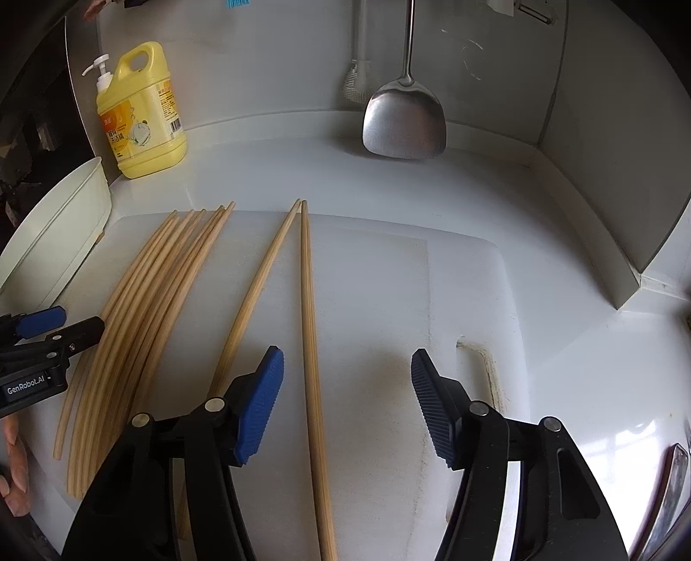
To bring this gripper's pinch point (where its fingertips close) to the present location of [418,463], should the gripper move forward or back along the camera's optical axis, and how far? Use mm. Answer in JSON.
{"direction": "back", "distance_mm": 32}

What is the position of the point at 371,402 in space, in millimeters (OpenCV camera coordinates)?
(11, 49, 115)

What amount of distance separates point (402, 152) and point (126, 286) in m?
0.297

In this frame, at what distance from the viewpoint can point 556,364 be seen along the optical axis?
13.0 cm

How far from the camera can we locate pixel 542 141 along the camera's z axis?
270mm

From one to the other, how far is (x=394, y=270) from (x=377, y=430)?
9.4cm

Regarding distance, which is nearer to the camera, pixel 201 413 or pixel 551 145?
pixel 201 413

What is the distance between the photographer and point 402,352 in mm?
130

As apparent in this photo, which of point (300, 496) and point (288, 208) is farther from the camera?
point (288, 208)

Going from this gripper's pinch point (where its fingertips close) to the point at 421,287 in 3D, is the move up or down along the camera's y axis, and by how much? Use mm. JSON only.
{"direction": "up", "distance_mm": 41}

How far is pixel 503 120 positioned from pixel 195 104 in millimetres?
467

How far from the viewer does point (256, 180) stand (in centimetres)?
25.2

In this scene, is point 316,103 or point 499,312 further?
point 316,103

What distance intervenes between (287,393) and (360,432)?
38 mm

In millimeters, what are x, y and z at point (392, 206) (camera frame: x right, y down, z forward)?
(39, -76, 218)

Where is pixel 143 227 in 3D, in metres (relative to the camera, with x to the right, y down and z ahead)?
(-0.202, -0.067, 0.201)

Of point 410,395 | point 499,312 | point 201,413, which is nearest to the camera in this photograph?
point 201,413

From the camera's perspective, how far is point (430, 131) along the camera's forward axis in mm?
241

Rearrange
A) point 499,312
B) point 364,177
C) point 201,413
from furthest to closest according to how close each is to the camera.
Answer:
point 364,177 → point 499,312 → point 201,413

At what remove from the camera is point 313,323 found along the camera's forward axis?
13.7 cm

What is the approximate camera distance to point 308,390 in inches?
4.58

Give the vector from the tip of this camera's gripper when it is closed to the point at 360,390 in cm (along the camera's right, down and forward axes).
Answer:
(0.5, 0.8, -1.1)

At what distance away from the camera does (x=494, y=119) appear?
0.898 feet

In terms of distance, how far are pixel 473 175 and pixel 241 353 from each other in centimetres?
29.9

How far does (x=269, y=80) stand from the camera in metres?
0.270

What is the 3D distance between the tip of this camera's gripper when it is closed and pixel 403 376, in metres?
0.027

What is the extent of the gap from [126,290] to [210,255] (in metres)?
0.073
